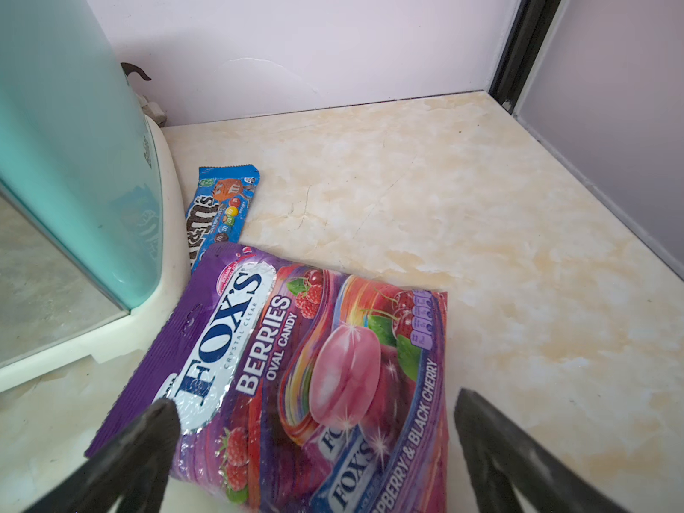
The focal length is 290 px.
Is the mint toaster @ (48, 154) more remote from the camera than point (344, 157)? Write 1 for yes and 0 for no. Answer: 0
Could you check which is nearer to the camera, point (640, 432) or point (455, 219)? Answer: It's point (640, 432).
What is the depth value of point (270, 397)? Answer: Around 14.0 centimetres.
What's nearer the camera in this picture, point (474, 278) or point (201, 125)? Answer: Going with point (474, 278).
